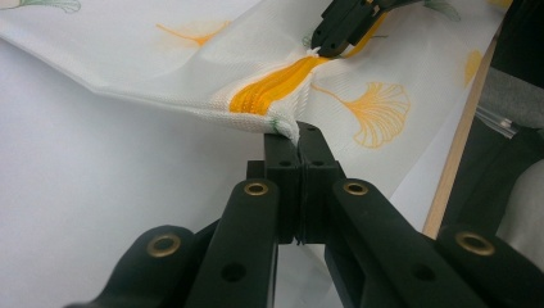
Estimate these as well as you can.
Is the point at (213, 167) or the point at (143, 226) the nearer one?
Answer: Going with the point at (143, 226).
Which one is more in the foreground, the point at (84, 177) or the point at (406, 155)?
Answer: The point at (84, 177) sits closer.
farther from camera: the point at (275, 203) than the point at (100, 226)?
Answer: nope
How far are the point at (62, 225) and the point at (406, 155) from each other?
Answer: That's roughly 17.2 cm.
i need the depth for the point at (62, 225)
Answer: It's roughly 11.3 cm from the lens.
